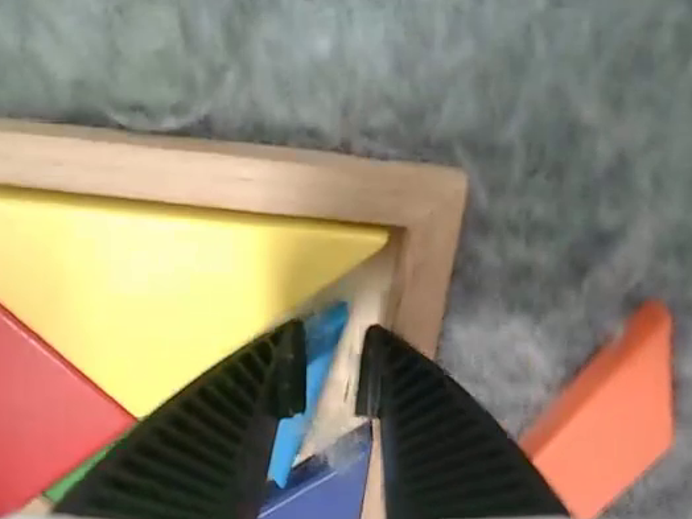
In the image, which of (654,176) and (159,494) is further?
(654,176)

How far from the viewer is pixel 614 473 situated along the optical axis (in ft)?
0.445

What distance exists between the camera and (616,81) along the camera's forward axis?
107 mm

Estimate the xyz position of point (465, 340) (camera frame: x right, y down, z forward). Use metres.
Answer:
(0.027, 0.018, 0.132)

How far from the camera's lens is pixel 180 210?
112mm

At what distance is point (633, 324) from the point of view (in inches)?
4.94

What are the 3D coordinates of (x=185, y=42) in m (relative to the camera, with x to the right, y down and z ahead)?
(-0.029, -0.039, 0.108)

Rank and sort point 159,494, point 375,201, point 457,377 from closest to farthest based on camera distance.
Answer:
1. point 159,494
2. point 375,201
3. point 457,377

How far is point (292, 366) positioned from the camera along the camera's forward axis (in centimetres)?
11.3

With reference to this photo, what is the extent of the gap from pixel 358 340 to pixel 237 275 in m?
0.031

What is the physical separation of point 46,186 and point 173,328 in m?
0.036

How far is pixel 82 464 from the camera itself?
13.9cm

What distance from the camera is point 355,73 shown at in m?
0.109

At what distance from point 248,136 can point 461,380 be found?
0.073 meters

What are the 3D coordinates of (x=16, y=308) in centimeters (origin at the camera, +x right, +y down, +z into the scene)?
(-6.6, 1.0, 12.0)

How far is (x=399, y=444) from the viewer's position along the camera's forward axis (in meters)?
0.096

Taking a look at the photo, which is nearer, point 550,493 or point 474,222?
point 550,493

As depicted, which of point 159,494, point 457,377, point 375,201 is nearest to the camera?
point 159,494

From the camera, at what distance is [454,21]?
0.343 ft

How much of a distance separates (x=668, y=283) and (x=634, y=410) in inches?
1.11

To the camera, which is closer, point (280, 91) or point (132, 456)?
point (132, 456)

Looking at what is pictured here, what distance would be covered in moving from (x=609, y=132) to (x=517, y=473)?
0.064 m
